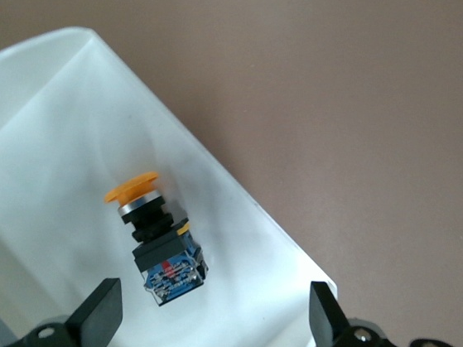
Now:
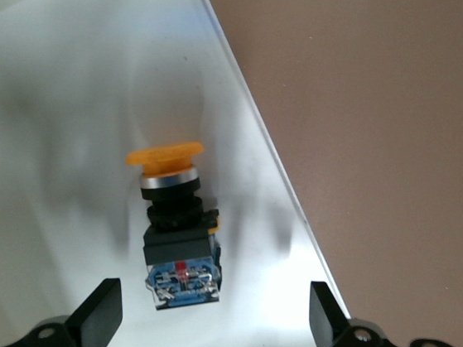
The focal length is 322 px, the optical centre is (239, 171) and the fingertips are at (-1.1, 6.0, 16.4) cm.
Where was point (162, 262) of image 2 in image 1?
[151, 266]
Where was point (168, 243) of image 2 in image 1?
[151, 250]
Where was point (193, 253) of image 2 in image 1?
[171, 252]
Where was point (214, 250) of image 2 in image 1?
[192, 246]
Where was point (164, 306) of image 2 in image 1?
[164, 301]
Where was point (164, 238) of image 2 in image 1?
[146, 247]
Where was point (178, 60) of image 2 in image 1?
[125, 119]
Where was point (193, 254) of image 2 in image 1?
[171, 253]
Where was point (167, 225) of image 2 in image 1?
[146, 237]
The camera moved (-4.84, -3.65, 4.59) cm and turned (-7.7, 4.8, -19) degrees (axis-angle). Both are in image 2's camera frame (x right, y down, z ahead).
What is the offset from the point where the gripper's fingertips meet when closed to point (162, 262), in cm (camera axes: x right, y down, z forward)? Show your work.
In image 1: (151, 266)
Lens distortion: small
Without the rotation = (151, 266) rotated by (7.7, -4.8, 19) degrees = (105, 185)
Disparity in y = 185 − 262 = -77 px
Pixels from centre = 185 − 171 = 14 px
Depth = (focal length × move down − pixels from centre × move ahead) ÷ disparity = (322 × (-3.65) − 14 × 4.59) ÷ (-77) = (-1175.3 − 64.26) ÷ (-77) = -1239.56 ÷ (-77) = 16.1 cm
Right of the camera = (x − centre x) × depth ÷ focal length = (162 − 239) × 16.1 ÷ 322 = -3.9 cm
Down from the camera = (y − centre y) × depth ÷ focal length = (262 − 171) × 16.1 ÷ 322 = 4.6 cm
Offset = (right, down, depth) − fingertips = (-3.9, 4.6, 16.1) − (-1.1, 6.0, 16.4) = (-2.8, -1.4, -0.3) cm
Would closing now pinch that exact spot? maybe
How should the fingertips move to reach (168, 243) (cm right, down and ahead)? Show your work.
In image 1: (151, 250)
Lens distortion: small
Without the rotation = (151, 250) rotated by (7.7, -4.8, 19) degrees = (109, 170)
Disparity in y = 170 − 243 = -73 px
Pixels from centre = 170 − 171 = -1 px
Depth = (focal length × move down − pixels from centre × move ahead) ÷ disparity = (322 × (-3.65) − (-1) × 4.59) ÷ (-73) = (-1175.3 − (-4.59)) ÷ (-73) = -1170.71 ÷ (-73) = 16.0 cm
Right of the camera = (x − centre x) × depth ÷ focal length = (168 − 239) × 16.0 ÷ 322 = -3.5 cm
Down from the camera = (y − centre y) × depth ÷ focal length = (243 − 171) × 16.0 ÷ 322 = 3.6 cm
Offset = (right, down, depth) − fingertips = (-3.5, 3.6, 16.0) − (-1.1, 6.0, 16.4) = (-2.4, -2.4, -0.4) cm
Would closing now pinch that exact spot? no
